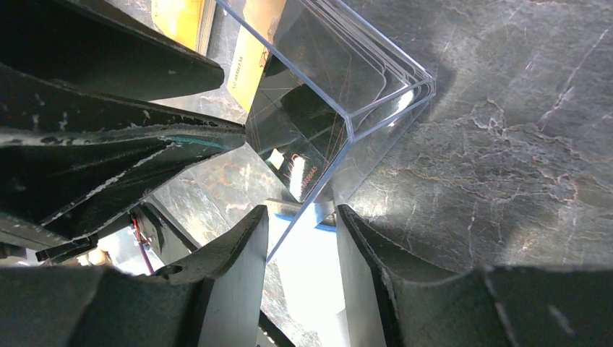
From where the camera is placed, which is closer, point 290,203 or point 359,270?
point 359,270

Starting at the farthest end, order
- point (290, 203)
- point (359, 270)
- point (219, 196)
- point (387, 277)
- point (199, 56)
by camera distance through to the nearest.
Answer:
point (219, 196) > point (290, 203) > point (199, 56) > point (359, 270) > point (387, 277)

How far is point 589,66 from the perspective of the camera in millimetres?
92

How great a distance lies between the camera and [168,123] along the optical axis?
0.340 feet

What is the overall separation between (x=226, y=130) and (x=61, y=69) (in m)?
0.06

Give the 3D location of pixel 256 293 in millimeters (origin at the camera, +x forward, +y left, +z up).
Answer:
(105, 16, -40)

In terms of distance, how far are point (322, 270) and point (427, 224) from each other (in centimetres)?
8.0

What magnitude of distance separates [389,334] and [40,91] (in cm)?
9.4

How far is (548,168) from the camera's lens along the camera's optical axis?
0.358 feet

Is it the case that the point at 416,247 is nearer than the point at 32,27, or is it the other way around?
the point at 32,27

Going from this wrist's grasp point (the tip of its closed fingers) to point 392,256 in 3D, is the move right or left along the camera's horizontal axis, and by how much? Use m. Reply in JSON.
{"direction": "right", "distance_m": 0.025}

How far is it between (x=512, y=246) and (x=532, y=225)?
0.01 meters

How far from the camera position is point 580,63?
0.307ft

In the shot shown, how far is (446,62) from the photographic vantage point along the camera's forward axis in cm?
11.8

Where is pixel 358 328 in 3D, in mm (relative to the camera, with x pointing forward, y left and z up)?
(88, -15, -44)

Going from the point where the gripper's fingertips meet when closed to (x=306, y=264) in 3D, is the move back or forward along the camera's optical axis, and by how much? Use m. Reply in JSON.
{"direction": "forward", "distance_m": 0.063}

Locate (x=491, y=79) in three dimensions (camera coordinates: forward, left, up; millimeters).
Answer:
(110, -66, 34)

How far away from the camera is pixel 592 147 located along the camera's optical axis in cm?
9.9

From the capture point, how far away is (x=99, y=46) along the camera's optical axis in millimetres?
110

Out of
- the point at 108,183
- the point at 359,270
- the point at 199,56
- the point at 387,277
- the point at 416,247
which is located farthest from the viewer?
the point at 416,247

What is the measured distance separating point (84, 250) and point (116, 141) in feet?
1.45

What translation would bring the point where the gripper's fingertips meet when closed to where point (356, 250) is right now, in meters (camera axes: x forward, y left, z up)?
(-0.059, -0.016, -0.005)

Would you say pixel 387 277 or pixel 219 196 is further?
pixel 219 196

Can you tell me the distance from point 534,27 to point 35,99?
0.456 feet

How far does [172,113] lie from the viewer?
107 millimetres

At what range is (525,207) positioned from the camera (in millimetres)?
119

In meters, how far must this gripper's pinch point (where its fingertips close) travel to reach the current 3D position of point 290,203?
0.07
